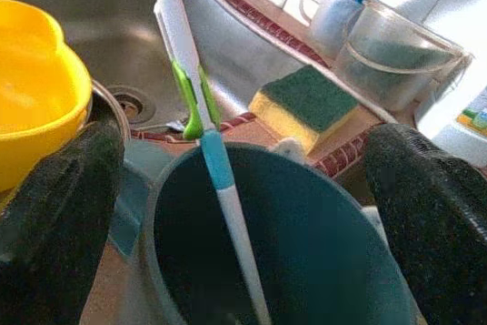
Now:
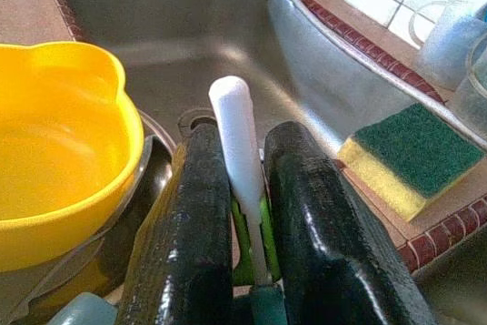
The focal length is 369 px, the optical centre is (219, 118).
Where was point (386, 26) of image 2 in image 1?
[281, 7]
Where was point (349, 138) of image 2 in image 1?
[258, 92]
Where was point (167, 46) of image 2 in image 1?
[76, 25]
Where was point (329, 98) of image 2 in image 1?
[236, 71]
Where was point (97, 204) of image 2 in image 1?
[62, 127]
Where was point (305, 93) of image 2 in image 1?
[214, 66]
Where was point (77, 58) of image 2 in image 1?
[11, 15]
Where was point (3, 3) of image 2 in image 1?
out of view
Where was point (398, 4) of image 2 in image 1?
out of view
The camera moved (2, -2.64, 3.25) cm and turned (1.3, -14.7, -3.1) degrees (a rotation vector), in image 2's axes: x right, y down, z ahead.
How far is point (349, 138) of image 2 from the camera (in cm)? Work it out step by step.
In image 1: (258, 92)
Lens distortion: small
With the camera's turn undone = (258, 92) rotated by (-1.3, 14.7, 3.1) degrees = (360, 104)
Disparity in y = 104 - 138 = -34 px
Pixels from centre = 104 - 118 = -14 px
Depth = (focal length · move down - pixels from centre · move ahead) / disparity = (369 · (-2.64) - (-14) · 3.25) / (-34) = (-974.16 - (-45.5)) / (-34) = -928.66 / (-34) = 27.3 cm
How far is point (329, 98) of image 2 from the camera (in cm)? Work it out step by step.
In image 1: (236, 71)
Lens distortion: small
With the camera's turn undone = (236, 71) rotated by (-1.3, 14.7, 3.1) degrees = (336, 81)
Disparity in y = 81 - 98 = -17 px
Pixels from centre = 81 - 118 = -37 px
Depth = (focal length · move down - pixels from centre · move ahead) / disparity = (369 · (-2.64) - (-37) · 3.25) / (-17) = (-974.16 - (-120.25)) / (-17) = -853.91 / (-17) = 50.2 cm
